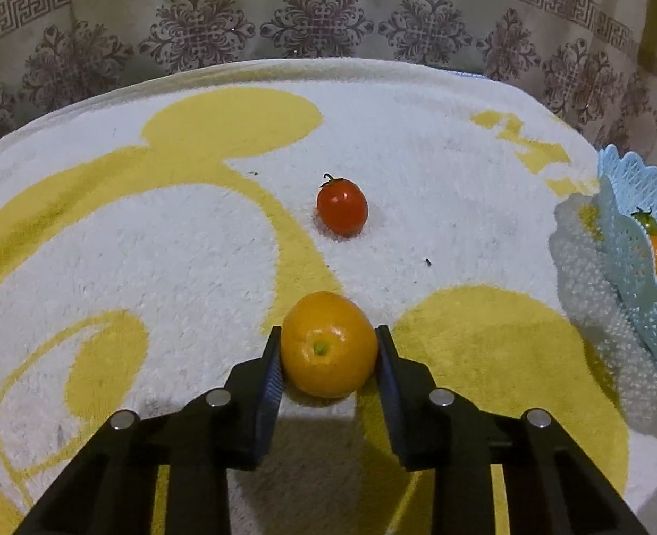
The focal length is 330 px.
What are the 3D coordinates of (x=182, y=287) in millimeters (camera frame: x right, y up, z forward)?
(-68, -10, 142)

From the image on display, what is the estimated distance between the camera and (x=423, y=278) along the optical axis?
155 millimetres

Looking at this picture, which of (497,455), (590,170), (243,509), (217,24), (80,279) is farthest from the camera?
(217,24)

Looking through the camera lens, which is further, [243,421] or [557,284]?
[557,284]

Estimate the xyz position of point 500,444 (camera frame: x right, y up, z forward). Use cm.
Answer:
(4.2, -4.4, 6.4)

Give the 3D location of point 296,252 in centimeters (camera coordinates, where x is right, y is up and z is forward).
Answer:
(-1.6, 0.7, 16.0)

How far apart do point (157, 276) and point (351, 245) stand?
0.324 feet

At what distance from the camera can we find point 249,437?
0.230ft

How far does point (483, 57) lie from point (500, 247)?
413mm

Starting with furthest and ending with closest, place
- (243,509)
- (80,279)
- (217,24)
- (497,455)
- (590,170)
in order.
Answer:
(217,24) → (590,170) → (80,279) → (243,509) → (497,455)

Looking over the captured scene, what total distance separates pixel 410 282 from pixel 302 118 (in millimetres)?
163

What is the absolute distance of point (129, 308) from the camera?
0.133m

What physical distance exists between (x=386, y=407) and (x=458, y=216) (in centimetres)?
12.7

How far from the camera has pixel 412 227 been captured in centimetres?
17.4

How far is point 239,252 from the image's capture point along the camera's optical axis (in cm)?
15.7

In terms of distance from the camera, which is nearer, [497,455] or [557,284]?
[497,455]

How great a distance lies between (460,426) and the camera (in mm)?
68

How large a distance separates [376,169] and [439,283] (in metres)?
0.090

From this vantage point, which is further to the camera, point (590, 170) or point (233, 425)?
point (590, 170)

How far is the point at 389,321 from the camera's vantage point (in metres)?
0.141

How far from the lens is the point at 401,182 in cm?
19.6

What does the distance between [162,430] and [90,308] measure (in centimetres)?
9.8

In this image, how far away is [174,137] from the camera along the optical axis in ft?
0.703
